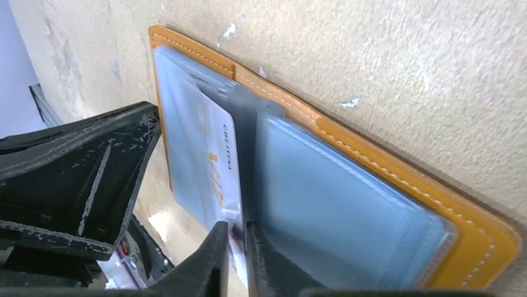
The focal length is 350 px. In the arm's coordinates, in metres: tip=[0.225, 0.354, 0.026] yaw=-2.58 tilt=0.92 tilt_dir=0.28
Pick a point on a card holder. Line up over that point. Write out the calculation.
Card holder: pixel (484, 241)
Going straight down, the gripper lands at: (238, 226)
Offset right in the image ≈ 0.078 m
Offset up in the image ≈ 0.048 m (measured in the arm's xy plane; from this camera angle, the point appears below the landing spot)
Image right, in the arm's axes = (cos(yaw), sin(yaw)) = (cos(-2.58), sin(-2.58)) = (-0.846, -0.533)
Image up, in the arm's axes = (-sin(yaw), cos(yaw)) = (0.533, -0.846)
Move = offset right · image right + offset up · image up = 0.078 · (-0.846, -0.533) + 0.048 · (0.533, -0.846) = (-0.040, -0.082) m
New position = tip + move = (0.225, 0.354) + (-0.040, -0.082) = (0.185, 0.272) m
Length of the move = √((-0.040)² + (-0.082)²) = 0.091 m
Lined up before moving (within 0.02 m)? 0.091 ≥ 0.02, so no
